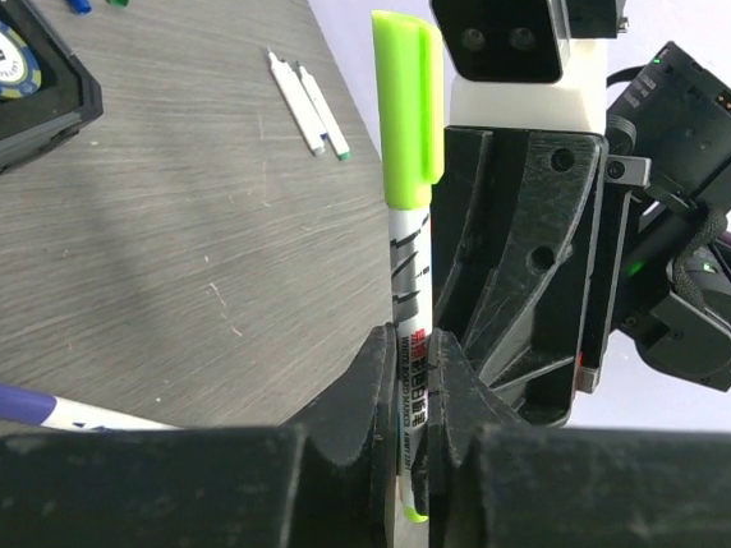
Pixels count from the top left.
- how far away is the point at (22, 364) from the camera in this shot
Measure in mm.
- 247 millimeters.
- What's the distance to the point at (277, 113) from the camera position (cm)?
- 51.7 centimeters.
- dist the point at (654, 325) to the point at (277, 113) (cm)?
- 38.5 centimeters.
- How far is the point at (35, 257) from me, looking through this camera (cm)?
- 27.0 centimeters.
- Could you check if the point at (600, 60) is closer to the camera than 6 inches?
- Nope.
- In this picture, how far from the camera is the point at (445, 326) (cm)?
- 17.7 centimeters.
